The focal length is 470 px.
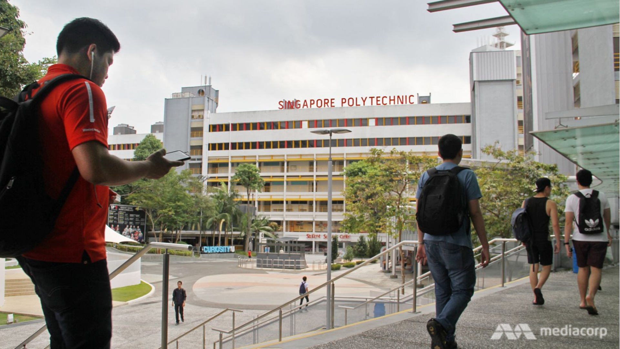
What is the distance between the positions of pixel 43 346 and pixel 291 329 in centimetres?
725

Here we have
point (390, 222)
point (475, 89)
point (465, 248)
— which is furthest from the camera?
point (475, 89)

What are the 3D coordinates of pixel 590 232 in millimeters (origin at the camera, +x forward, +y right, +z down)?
(4922, 2913, 599)

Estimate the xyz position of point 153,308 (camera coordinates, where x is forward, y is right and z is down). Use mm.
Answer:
(3660, -1207, 1035)

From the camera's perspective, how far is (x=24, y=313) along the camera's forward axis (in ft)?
13.6

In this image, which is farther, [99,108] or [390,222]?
[390,222]

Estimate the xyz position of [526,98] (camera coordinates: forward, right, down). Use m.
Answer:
(33.81, 15.44, -5.41)

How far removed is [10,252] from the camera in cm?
145

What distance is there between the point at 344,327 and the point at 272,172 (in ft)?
208

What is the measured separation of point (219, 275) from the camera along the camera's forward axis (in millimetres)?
34531

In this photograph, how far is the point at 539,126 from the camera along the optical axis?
86.8 ft

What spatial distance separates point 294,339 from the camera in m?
4.52

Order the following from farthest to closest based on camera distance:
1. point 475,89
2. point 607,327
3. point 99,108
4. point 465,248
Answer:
point 475,89 → point 607,327 → point 465,248 → point 99,108

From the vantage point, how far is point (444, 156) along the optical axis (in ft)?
12.1

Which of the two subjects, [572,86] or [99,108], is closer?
[99,108]

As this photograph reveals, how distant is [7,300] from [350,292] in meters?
12.6

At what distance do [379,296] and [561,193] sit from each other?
16.2 m

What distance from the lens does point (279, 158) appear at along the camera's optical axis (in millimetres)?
67750

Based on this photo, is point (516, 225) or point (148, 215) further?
point (148, 215)

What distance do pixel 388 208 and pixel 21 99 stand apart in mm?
28427

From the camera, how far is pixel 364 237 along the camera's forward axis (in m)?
53.7

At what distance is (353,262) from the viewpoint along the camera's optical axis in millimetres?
45031

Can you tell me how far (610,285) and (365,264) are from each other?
4507 mm
